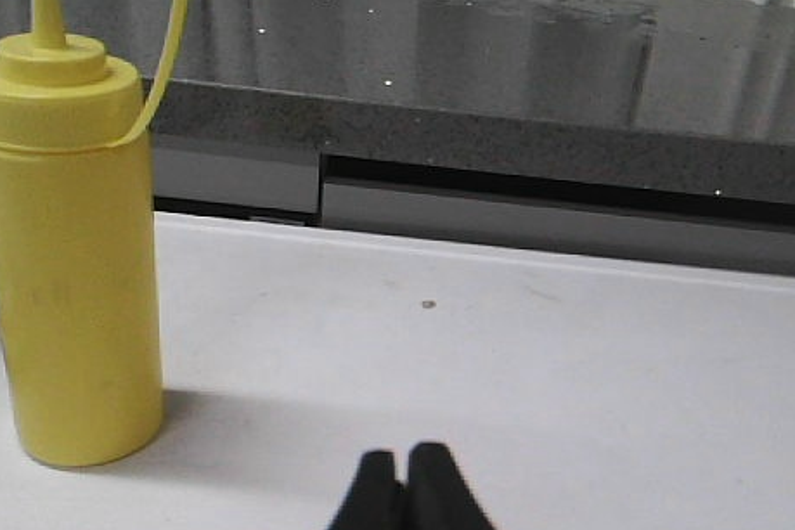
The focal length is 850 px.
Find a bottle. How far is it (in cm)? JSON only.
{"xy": [68, 283], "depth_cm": 32.1}
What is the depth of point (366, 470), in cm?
10.3
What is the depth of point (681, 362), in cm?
48.2
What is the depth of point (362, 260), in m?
0.560
